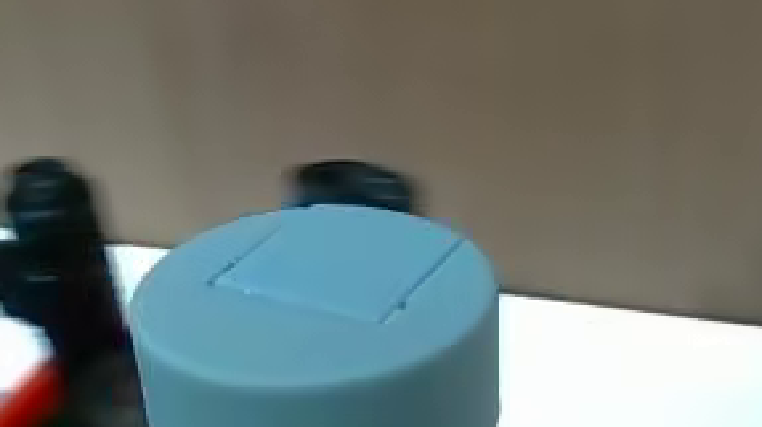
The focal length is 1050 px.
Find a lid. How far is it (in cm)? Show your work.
Location: (314, 340)
Endpoints: (142, 375), (497, 355)
Apparent span = √((497 - 142)² + (375 - 355)²) = 356 px
Actual span ≈ 4.1 cm
Depth = focal length · actual span / apparent span = 1050 · 4.1 / 356 = 12.1 cm
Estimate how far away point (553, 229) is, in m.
0.540
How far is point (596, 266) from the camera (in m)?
0.542
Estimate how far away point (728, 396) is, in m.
0.480
